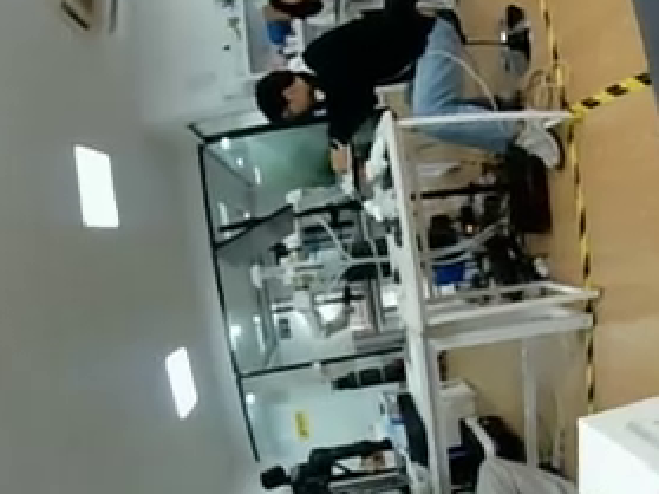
<question>What's the straight distance from point (171, 299) over to point (253, 117)? Answer in meters. Roughly is fine.</question>
<answer>About 2.4 m.</answer>
<question>the depth at point (171, 299)? Answer in meters. Roughly is fine.</question>
<answer>About 4.8 m.</answer>
<question>what is distance of point (457, 55) to the camera
Answer in meters. Roughly is fine.</question>
<answer>About 1.9 m.</answer>
